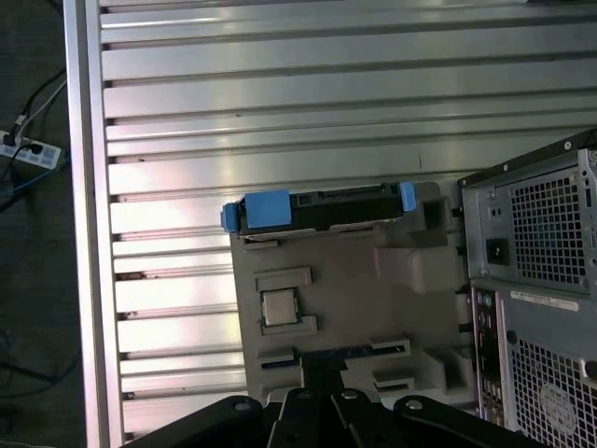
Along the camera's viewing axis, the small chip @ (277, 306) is 36 centimeters out.
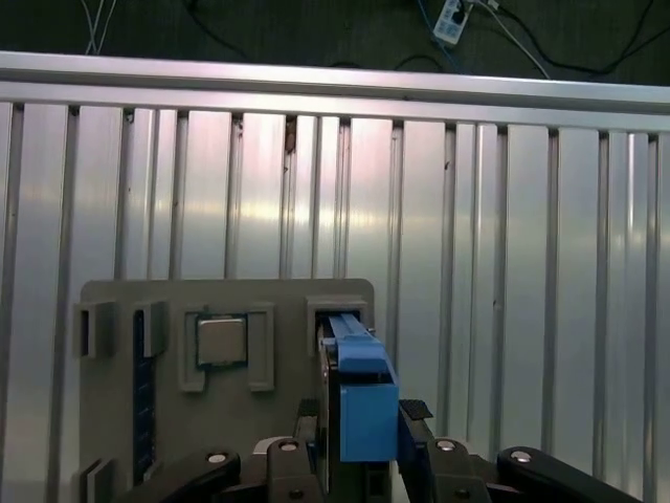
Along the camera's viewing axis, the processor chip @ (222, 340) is 28 centimeters out.
